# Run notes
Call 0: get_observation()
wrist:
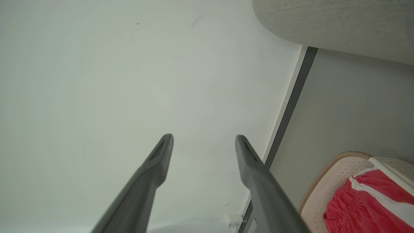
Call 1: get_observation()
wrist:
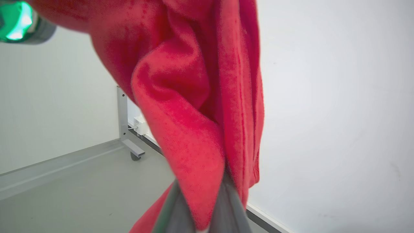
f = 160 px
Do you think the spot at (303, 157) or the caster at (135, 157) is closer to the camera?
The spot at (303, 157)

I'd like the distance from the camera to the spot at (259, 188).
61.6 cm

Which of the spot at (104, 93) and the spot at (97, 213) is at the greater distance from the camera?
The spot at (104, 93)

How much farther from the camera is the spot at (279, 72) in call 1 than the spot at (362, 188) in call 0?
15.8 cm

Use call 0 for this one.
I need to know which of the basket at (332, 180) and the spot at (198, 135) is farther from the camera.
The spot at (198, 135)

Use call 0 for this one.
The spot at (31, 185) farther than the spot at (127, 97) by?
13.4 cm

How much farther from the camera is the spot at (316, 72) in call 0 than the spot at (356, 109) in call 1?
16.6 cm

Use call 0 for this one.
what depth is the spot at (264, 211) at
6.4 cm

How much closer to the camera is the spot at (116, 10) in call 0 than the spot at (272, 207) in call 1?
18.9 cm

